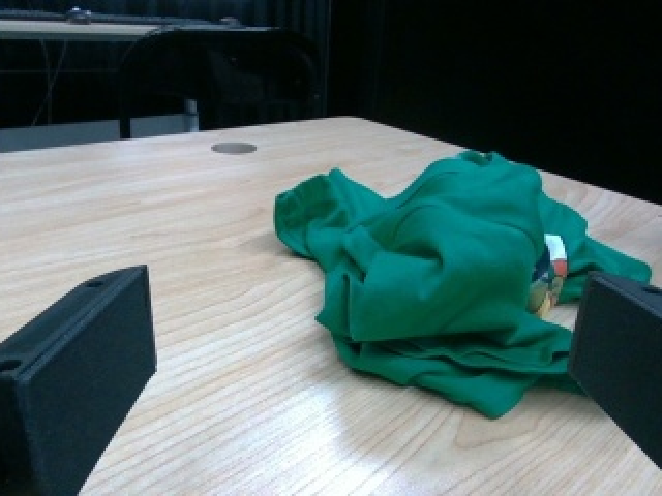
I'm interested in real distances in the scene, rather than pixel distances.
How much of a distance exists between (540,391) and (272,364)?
112 mm

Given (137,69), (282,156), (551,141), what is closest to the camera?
(282,156)

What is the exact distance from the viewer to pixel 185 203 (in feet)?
1.110

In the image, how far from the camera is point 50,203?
323 millimetres

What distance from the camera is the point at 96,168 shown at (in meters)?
0.401

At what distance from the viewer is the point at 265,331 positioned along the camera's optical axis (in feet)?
0.684

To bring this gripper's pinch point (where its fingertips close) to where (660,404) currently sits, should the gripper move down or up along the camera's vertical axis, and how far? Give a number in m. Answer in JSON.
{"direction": "down", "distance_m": 0.018}

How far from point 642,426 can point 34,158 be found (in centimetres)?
49.6

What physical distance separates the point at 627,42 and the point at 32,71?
1960 mm

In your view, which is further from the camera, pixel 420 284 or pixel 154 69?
pixel 154 69

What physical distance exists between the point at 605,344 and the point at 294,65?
104.5 cm

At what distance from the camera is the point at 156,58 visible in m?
0.890

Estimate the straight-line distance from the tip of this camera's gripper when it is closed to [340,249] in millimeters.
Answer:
134

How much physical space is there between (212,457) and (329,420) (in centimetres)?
4.4

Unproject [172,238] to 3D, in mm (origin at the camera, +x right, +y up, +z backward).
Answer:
(-103, 6, -286)

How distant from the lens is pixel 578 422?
0.569 feet

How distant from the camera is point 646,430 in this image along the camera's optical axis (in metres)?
0.075

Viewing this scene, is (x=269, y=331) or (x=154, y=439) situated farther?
(x=269, y=331)

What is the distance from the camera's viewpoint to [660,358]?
0.237 feet

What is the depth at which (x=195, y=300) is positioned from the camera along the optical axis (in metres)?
0.227

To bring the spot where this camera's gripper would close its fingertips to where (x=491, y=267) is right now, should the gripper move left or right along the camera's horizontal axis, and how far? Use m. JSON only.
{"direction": "right", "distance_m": 0.052}

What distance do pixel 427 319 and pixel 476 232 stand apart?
3.7cm

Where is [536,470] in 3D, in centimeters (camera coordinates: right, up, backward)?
(6.9, -7.5, -15.3)

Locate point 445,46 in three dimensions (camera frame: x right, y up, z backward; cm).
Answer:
(19.2, 33.9, -75.8)

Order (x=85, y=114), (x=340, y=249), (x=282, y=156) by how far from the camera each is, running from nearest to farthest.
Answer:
1. (x=340, y=249)
2. (x=282, y=156)
3. (x=85, y=114)

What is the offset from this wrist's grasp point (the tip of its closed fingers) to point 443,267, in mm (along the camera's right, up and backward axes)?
(34, 0, -47)

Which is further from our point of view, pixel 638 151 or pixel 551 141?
pixel 551 141
